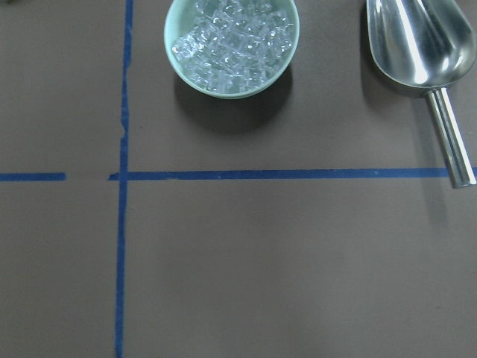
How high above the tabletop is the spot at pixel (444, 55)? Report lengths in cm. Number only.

2.5

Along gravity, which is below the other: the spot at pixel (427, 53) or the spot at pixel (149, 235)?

spot at pixel (149, 235)

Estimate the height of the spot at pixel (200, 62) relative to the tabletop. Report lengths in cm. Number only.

3.4

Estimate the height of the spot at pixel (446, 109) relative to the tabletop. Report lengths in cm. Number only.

3.6

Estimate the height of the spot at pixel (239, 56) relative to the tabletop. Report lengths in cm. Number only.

2.8

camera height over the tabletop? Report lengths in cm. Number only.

38.3

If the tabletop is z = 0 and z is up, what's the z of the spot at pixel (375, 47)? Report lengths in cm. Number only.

2.4

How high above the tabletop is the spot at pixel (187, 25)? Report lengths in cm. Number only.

3.3

